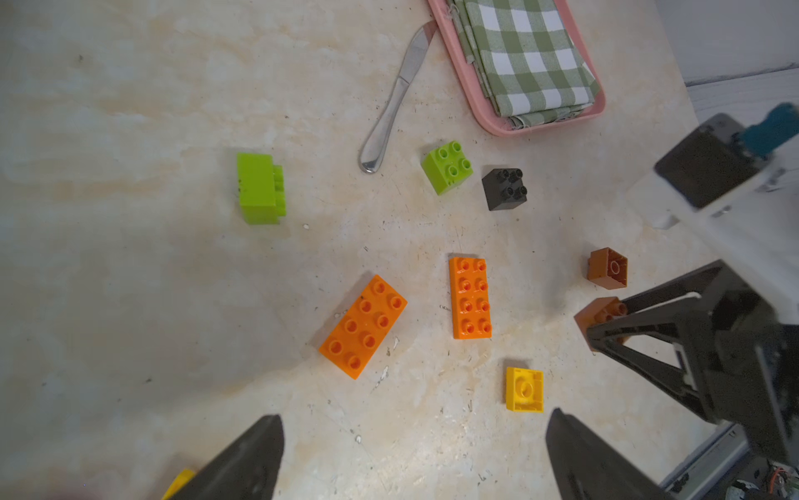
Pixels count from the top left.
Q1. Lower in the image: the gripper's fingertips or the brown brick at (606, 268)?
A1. In the image, the gripper's fingertips appear lower than the brown brick at (606, 268).

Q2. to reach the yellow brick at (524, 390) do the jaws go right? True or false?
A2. True

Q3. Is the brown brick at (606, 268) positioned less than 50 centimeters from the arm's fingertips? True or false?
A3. True

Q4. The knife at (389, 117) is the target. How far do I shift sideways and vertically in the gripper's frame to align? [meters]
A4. The in-plane displacement from the gripper axis to the knife at (389, 117) amounts to 0.017 meters left and 0.085 meters up.

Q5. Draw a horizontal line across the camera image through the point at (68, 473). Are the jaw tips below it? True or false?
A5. False.

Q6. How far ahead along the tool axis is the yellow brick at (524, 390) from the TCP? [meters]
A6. Roughly 0.103 meters.

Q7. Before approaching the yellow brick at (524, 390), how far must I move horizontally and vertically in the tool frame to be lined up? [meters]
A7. The gripper should go 0.097 meters right and 0.105 meters down.

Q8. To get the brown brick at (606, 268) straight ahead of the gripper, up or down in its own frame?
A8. In the gripper's frame, pointing straight at the brown brick at (606, 268) requires the gripper to move down.

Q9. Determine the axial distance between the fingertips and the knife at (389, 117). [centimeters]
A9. Roughly 20.8 centimeters.

